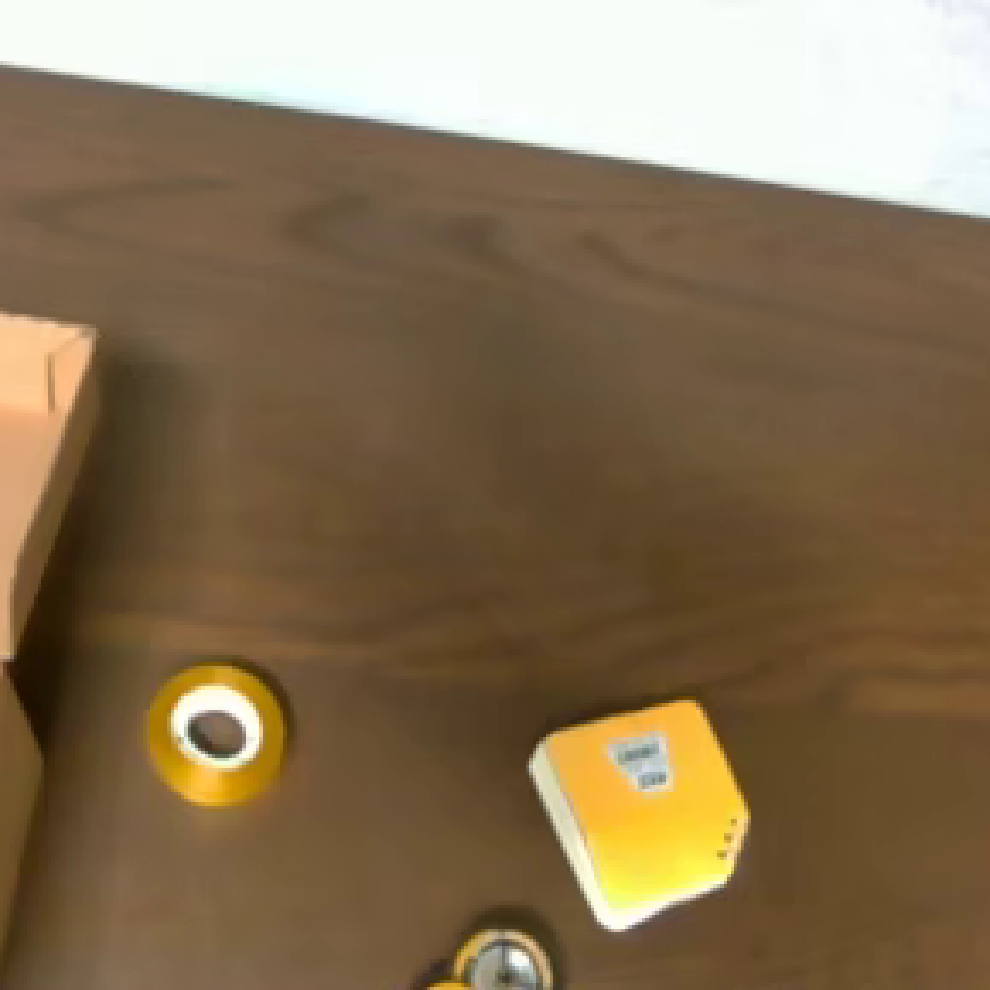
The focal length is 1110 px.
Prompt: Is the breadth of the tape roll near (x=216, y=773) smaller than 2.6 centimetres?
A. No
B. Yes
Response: A. No

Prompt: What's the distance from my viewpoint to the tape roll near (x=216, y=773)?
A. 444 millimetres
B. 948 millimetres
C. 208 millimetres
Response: A. 444 millimetres

